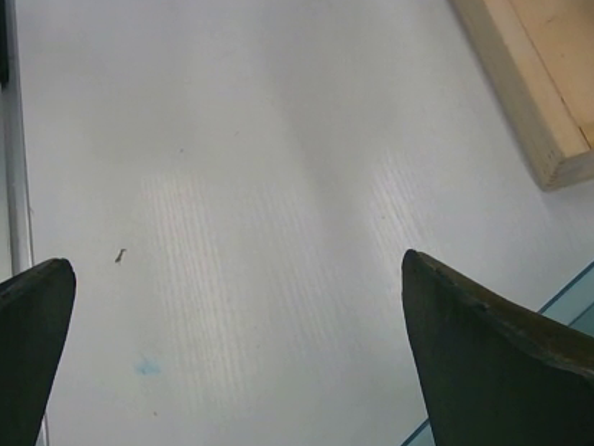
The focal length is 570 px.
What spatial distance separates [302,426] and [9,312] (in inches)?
10.63

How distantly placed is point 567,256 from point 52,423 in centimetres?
34.8

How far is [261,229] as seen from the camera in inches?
15.64

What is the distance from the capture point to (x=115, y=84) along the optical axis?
1.529ft

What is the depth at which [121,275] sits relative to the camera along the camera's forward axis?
1.329 ft

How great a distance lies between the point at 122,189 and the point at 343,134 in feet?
0.56

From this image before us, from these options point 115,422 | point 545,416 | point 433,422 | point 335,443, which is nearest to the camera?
point 545,416

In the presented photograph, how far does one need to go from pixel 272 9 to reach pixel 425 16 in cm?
12.3

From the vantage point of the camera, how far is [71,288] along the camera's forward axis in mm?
147

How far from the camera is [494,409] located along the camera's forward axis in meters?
0.10

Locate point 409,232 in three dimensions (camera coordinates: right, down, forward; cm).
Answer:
(7.2, 0.6, 37.7)

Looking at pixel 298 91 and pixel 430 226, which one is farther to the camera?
pixel 298 91

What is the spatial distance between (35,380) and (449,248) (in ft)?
0.96

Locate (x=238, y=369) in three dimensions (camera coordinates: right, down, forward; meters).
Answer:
(-0.038, 0.093, 0.368)

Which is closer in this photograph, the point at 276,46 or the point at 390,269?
the point at 390,269

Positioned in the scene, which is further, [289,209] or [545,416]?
[289,209]

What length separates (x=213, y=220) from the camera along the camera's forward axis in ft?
1.33

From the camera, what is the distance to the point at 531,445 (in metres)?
0.08

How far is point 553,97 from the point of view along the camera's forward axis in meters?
0.34

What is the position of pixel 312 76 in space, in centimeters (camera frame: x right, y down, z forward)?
(1.2, -11.2, 43.2)

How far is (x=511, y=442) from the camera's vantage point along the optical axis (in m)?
0.09

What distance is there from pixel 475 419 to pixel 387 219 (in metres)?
0.28

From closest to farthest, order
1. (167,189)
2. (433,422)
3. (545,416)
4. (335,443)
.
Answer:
(545,416) < (433,422) < (335,443) < (167,189)
